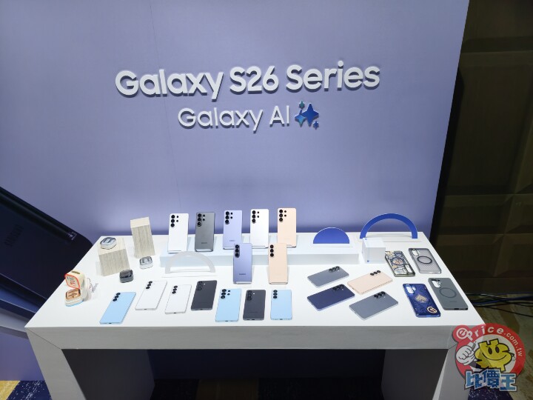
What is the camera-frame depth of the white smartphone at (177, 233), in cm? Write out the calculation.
Opposite edges: (179, 213), (177, 253)
Real span parallel to the image plane ≈ 16.9 cm
Span in the image = √((179 − 177)² + (253 − 213)²) = 40 px
Focal length ≈ 370 px
Depth = focal length × real span / span in the image = 370 × 16.9 / 40 = 156.3 cm
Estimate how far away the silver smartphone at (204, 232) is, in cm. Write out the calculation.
Opposite edges: (205, 212), (203, 252)
Real span parallel to the image plane ≈ 17.0 cm
Span in the image = √((205 − 203)² + (252 − 212)²) = 40 px
Depth = focal length × real span / span in the image = 370 × 17.0 / 40 = 157.2 cm
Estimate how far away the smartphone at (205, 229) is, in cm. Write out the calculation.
Opposite edges: (205, 212), (203, 252)
Real span parallel to the image plane ≈ 17.0 cm
Span in the image = √((205 − 203)² + (252 − 212)²) = 40 px
Depth = focal length × real span / span in the image = 370 × 17.0 / 40 = 157.2 cm
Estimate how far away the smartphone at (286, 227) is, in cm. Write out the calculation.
Opposite edges: (287, 207), (287, 247)
Real span parallel to the image plane ≈ 16.8 cm
Span in the image = 247 − 207 = 40 px
Depth = focal length × real span / span in the image = 370 × 16.8 / 40 = 155.4 cm
